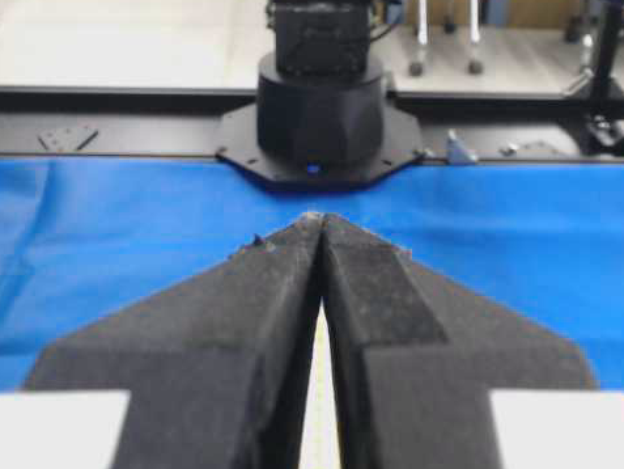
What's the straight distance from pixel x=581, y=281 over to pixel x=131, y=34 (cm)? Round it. about 302 cm
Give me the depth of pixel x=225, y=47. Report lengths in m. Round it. about 3.28 m
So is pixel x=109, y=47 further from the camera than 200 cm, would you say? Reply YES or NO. YES
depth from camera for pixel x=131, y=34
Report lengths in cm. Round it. about 337 cm
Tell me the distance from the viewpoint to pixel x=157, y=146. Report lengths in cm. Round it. about 81 cm
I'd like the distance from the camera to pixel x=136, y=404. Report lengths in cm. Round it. about 7 cm
